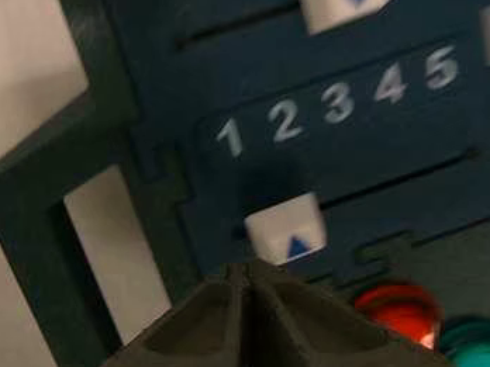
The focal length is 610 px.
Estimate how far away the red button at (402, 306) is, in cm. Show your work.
Physical size ≈ 2.5 cm
Edges: (368, 289), (439, 325)
Size in pixels = √((439 - 368)² + (325 - 289)²) = 80 px
Depth = focal length × physical size / size in pixels = 610 × 2.5 / 80 = 19.1 cm
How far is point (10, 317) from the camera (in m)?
0.264
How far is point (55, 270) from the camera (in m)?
0.165
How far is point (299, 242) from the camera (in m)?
0.157
